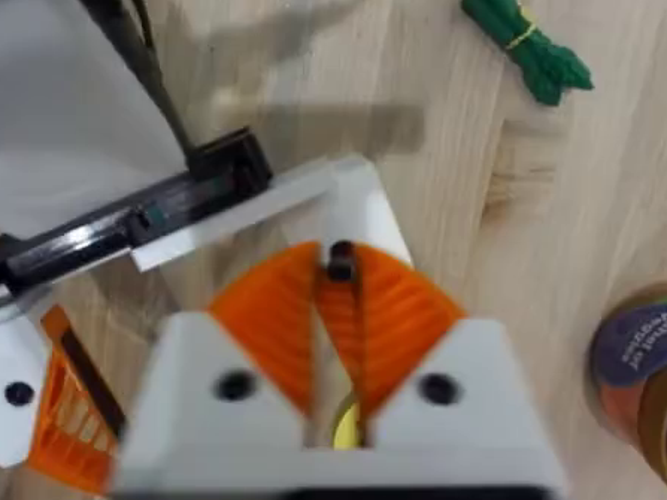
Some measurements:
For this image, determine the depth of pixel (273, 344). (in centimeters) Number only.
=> 13.2
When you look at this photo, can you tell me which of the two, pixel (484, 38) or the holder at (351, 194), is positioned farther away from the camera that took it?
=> pixel (484, 38)
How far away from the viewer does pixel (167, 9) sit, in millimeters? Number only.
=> 339
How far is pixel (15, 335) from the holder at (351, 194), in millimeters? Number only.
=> 127
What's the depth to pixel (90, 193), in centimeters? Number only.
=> 15.4
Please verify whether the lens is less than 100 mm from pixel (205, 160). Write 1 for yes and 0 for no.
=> 0
